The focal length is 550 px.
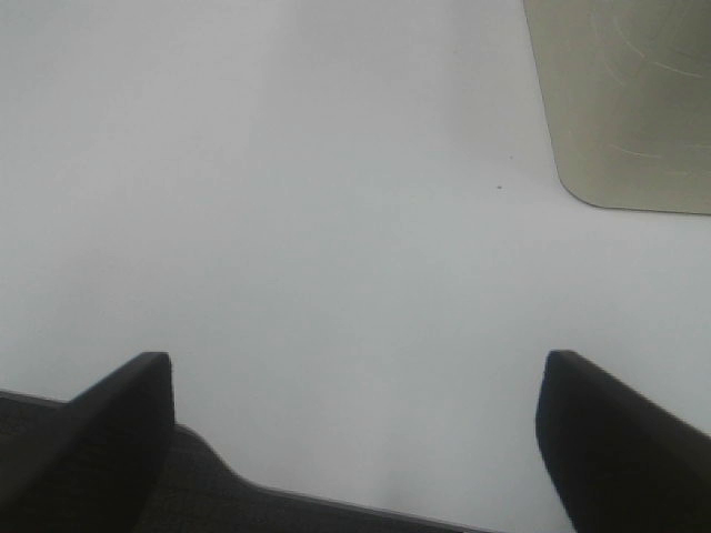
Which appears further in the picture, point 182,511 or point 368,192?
point 368,192

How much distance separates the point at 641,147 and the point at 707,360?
14.2cm

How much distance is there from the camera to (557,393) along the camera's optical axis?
0.366 ft

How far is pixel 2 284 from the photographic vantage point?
36.4 centimetres

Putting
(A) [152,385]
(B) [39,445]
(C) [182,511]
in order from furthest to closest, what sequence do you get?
1. (C) [182,511]
2. (A) [152,385]
3. (B) [39,445]

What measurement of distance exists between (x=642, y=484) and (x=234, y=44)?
492 millimetres

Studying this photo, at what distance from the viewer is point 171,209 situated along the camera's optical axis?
40.1 centimetres

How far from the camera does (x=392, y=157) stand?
0.437m

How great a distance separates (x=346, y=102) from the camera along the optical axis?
0.467m

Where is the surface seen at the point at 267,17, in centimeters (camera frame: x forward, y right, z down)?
(52.2, -8.3, -21.5)

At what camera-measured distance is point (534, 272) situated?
38.6cm

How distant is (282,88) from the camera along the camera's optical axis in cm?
47.2

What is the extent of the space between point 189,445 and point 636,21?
341 millimetres

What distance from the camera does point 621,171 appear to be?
1.254 ft

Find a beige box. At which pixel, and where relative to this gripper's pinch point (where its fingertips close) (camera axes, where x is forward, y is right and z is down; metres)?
[633, 100], offset (0.214, 0.165, -0.119)

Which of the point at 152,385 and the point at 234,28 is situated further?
the point at 234,28

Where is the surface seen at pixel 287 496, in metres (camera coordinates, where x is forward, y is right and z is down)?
(0.302, -0.037, 0.135)

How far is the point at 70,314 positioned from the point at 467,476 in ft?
0.855
